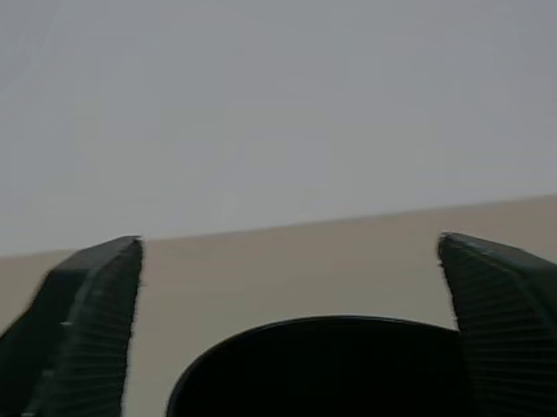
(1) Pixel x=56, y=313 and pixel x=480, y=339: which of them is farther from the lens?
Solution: pixel x=480, y=339
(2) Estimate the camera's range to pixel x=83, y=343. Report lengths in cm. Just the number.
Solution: 6.7
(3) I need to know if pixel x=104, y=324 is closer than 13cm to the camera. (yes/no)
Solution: Yes.
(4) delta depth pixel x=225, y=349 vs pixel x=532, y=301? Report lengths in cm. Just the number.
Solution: 10.5
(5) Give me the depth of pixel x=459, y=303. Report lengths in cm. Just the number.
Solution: 9.9
